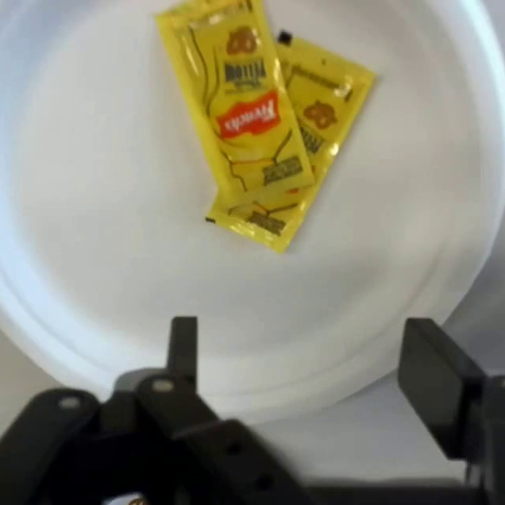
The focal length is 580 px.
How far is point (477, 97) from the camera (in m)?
0.20
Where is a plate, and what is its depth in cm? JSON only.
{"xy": [70, 181], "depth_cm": 25.1}
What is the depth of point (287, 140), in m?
0.23
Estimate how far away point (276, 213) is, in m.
0.25
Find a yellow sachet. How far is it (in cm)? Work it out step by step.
Pixel: (214, 30)
Edge pixels: (191, 111), (283, 82)
Span in pixels = √((283 − 191)² + (111 − 82)²) = 96 px
Physical span ≈ 3.6 cm
Depth = focal length × physical span / span in pixels = 580 × 3.6 / 96 = 21.8 cm
